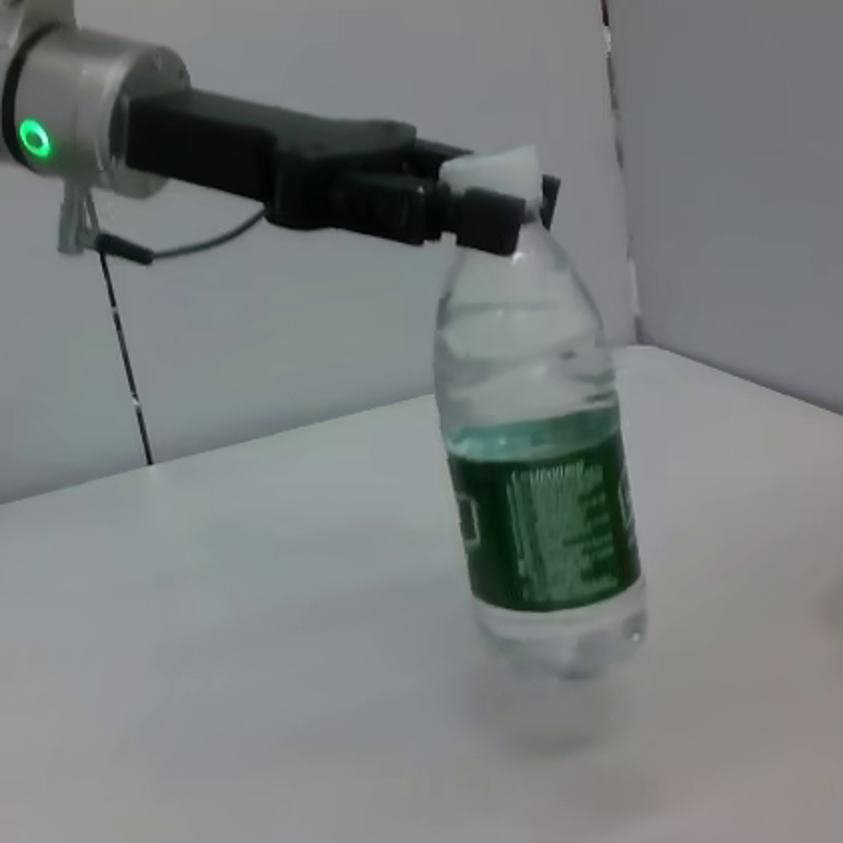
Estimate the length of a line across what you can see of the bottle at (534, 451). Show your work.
Physical size ≈ 17.6 cm
Endpoints: (493, 157), (567, 676)
Apparent size = √((567 − 493)² + (676 − 157)²) = 524 px
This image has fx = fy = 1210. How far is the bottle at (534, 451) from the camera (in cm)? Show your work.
Depth = focal length × physical size / apparent size = 1210 × 17.6 / 524 = 40.6 cm
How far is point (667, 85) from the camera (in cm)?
84.9
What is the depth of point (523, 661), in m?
0.417
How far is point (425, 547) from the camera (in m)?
0.678
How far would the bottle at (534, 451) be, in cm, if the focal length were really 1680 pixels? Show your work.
Depth = focal length × physical size / apparent size = 1680 × 17.6 / 524 = 56.4 cm
